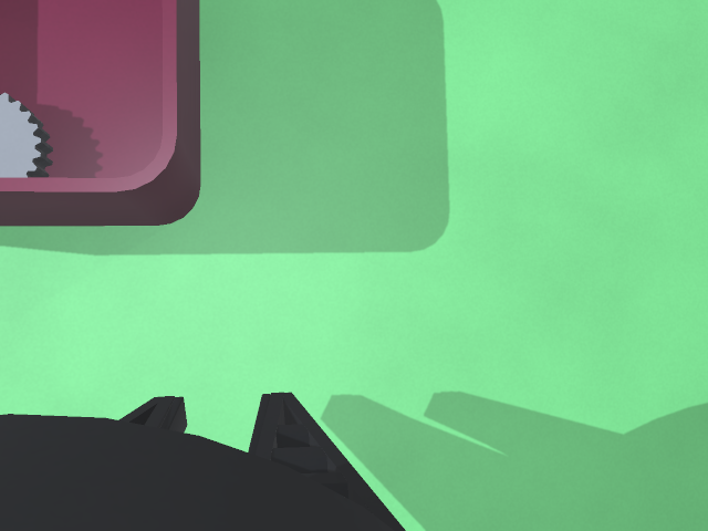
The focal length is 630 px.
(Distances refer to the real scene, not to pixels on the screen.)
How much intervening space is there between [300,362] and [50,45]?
9.5 cm

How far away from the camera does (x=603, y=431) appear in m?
0.166

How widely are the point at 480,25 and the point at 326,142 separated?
52 mm

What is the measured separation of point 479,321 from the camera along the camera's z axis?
163 mm

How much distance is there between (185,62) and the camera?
0.124 meters

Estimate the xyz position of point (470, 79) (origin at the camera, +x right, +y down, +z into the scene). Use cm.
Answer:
(3.1, -4.9, 16.7)

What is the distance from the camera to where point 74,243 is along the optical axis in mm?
149

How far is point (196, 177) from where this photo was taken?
0.144 meters

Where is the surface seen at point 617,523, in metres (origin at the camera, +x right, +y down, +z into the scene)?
(0.068, 0.067, 0.164)

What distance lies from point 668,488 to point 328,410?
0.093 meters

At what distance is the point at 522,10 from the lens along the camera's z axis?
0.170 m

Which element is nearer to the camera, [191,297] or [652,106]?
[191,297]

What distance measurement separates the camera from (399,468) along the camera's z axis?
0.157 meters

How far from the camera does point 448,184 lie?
6.45 inches

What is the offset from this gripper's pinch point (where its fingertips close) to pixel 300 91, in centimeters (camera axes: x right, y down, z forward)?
(1.2, -7.2, 3.5)

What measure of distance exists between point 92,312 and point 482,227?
0.323ft

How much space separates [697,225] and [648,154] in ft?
0.077

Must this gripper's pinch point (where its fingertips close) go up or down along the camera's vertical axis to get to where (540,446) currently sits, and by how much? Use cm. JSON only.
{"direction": "down", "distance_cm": 1.8}

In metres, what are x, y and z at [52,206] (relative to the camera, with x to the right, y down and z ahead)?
(-0.058, -0.011, 0.121)

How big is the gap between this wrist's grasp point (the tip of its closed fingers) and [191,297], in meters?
0.037

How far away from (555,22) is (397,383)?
0.105 metres

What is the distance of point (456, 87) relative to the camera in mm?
166
